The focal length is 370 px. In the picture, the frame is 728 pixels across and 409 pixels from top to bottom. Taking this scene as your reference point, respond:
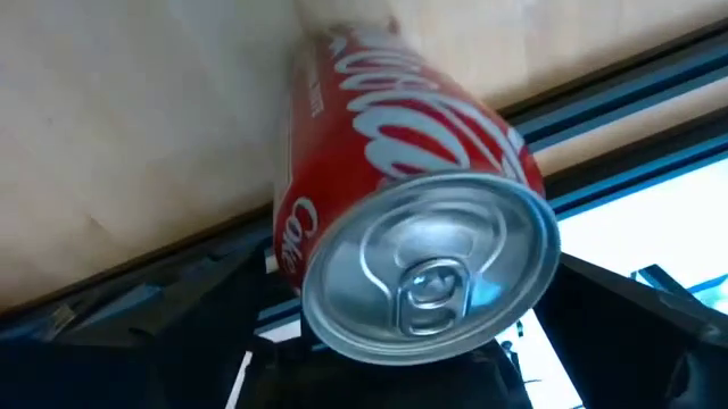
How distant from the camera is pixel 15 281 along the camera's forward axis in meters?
0.201

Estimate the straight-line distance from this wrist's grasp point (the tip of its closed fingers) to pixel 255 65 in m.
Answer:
0.111

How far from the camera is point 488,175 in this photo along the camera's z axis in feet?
0.209

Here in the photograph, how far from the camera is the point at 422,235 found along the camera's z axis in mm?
70

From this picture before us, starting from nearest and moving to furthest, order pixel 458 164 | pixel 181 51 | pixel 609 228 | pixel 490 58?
pixel 458 164 < pixel 181 51 < pixel 490 58 < pixel 609 228

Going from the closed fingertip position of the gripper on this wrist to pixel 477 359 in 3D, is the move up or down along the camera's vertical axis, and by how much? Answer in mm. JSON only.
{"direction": "down", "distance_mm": 24}

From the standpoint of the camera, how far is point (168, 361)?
61 mm

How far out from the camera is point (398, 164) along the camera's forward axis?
0.063 m

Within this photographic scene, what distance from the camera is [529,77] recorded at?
0.182 meters

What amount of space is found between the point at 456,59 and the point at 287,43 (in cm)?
7.8

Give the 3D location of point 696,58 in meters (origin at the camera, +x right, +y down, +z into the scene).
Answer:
(0.161, -0.071, 0.177)

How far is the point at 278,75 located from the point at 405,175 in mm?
124

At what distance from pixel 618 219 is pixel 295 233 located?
238 mm

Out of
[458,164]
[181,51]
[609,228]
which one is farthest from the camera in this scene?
[609,228]

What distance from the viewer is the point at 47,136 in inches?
6.43

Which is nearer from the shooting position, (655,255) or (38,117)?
(38,117)

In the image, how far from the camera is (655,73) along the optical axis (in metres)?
0.177

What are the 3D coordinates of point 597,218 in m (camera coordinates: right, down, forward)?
(0.146, 0.009, 0.229)

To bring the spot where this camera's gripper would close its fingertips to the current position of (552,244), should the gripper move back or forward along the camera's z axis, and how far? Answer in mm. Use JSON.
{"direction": "back", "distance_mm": 34}

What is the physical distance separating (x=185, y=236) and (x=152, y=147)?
0.054m

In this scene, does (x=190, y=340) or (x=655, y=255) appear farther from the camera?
(x=655, y=255)

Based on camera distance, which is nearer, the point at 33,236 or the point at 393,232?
the point at 393,232

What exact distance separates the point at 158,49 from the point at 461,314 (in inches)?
6.13

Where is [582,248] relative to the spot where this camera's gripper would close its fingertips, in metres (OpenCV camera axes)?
(0.134, 0.011, 0.134)

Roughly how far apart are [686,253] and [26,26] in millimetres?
395

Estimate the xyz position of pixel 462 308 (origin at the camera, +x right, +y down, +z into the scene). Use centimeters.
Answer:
(2.1, 2.3, 8.0)

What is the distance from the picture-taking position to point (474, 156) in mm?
65
